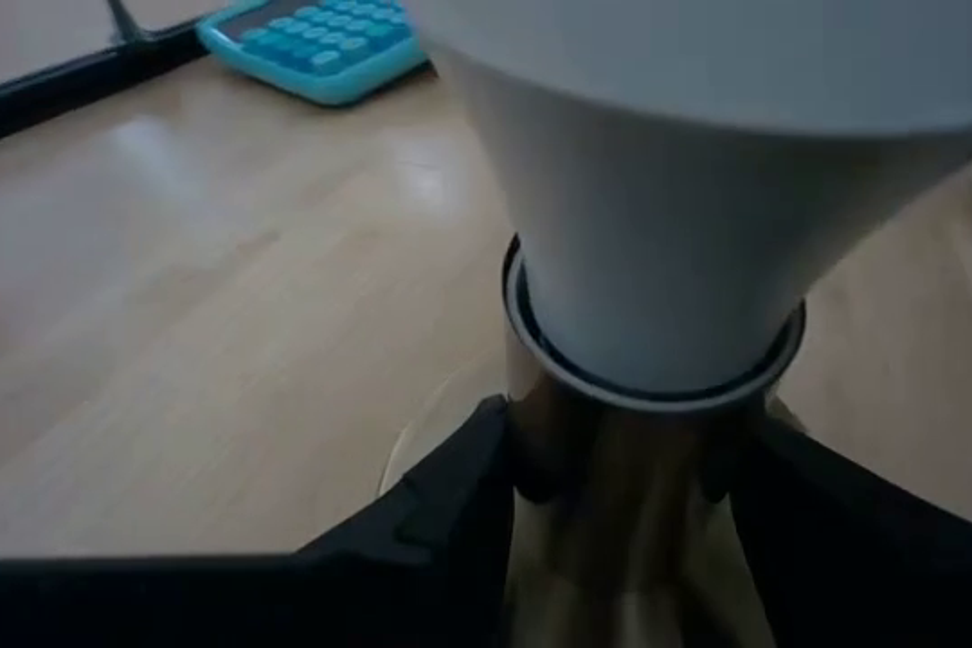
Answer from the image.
side-to-side offset of the shiny metal socket at (616, 486) from fingertips
0.3 centimeters left
How far into the scene is the shiny metal socket at (616, 486), counting from the camera?
[1] 8.2 centimeters
[2] 4.0 centimeters
[1]
